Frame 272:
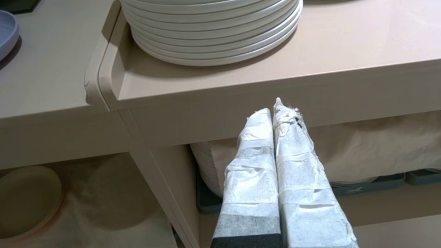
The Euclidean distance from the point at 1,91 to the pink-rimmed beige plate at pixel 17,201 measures 51.5 centimeters.
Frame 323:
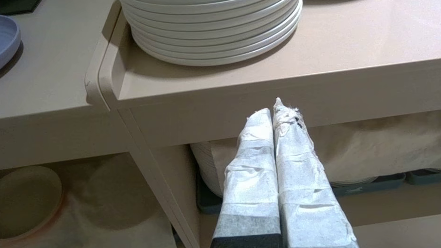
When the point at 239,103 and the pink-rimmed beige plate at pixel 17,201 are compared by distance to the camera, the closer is the point at 239,103.
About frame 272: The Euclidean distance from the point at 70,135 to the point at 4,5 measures 33.3 centimeters.
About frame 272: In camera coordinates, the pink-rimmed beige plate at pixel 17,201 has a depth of 78.5 centimeters.
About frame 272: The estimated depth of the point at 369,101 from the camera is 37.0 centimeters.
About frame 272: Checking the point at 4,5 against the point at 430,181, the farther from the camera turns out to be the point at 430,181.
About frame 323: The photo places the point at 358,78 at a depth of 34.2 centimeters.
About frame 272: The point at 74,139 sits 39.9 centimeters from the camera.
